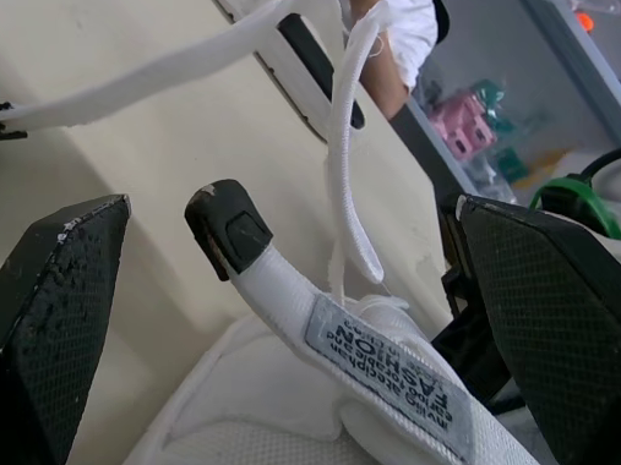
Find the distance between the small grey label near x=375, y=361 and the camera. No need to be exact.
It's 3 in away.
